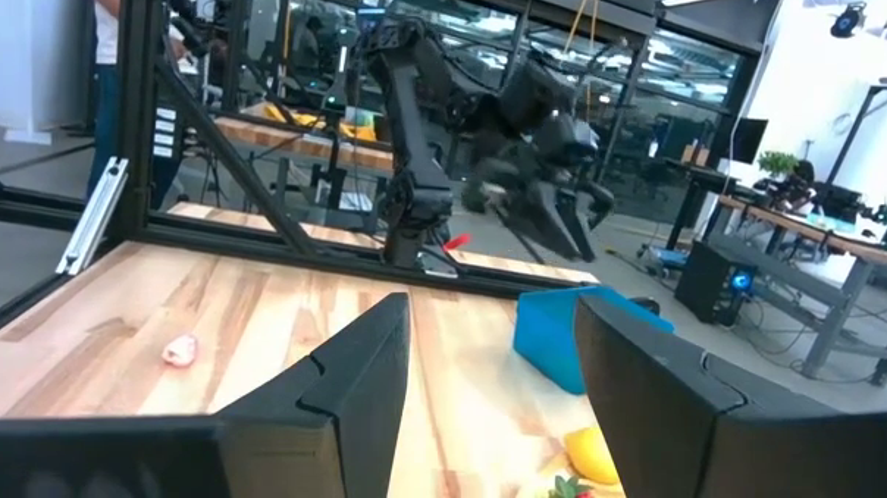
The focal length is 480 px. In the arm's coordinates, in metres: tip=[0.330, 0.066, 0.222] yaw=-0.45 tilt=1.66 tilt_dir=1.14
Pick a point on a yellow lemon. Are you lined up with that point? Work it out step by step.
Yellow lemon: at (589, 456)
Going straight down, the gripper lands: below the image
Error right in the image ≈ 0.151 m
Error up in the image ≈ 0.234 m
Image right, in the arm's axes = (cos(yaw), sin(yaw)) = (cos(-0.45), sin(-0.45)) = (0.900, -0.435)
Image up, in the arm's axes = (-sin(yaw), cos(yaw)) = (0.435, 0.900)
Move = error right × image right + error up × image up = 0.151 × (0.900, -0.435) + 0.234 × (0.435, 0.900) = (0.238, 0.145) m
Goal = tip + move = (0.330, 0.066) + (0.238, 0.145) = (0.568, 0.211) m
Distance to move = √(0.238² + 0.145²) = 0.279 m
Lined up (within 0.02 m)? 0.279 ≥ 0.02, so no
